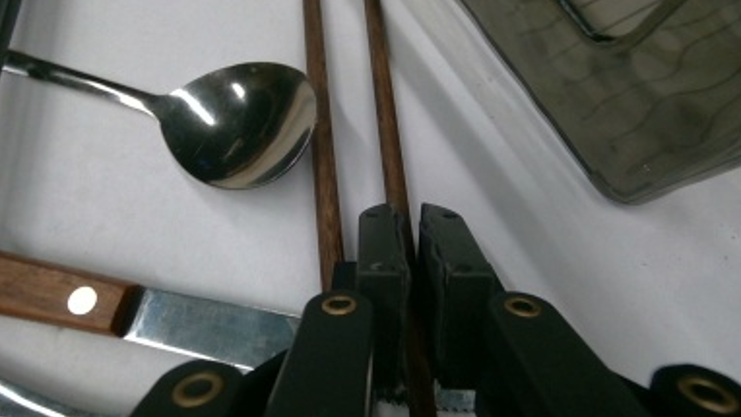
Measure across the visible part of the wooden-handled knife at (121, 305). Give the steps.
Physical span ≈ 1.2 cm
Endpoints: (115, 333), (127, 282)
Span in pixels = sqrt((127 - 115)^2 + (333 - 282)^2) = 52 px
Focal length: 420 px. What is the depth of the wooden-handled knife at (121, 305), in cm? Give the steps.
Depth = focal length * physical span / span in pixels = 420 * 1.2 / 52 = 9.7 cm
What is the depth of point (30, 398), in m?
0.099
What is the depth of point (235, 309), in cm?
10.3
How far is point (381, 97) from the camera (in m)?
0.125
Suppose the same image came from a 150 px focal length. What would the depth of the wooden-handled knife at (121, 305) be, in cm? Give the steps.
Depth = focal length * physical span / span in pixels = 150 * 1.2 / 52 = 3.5 cm
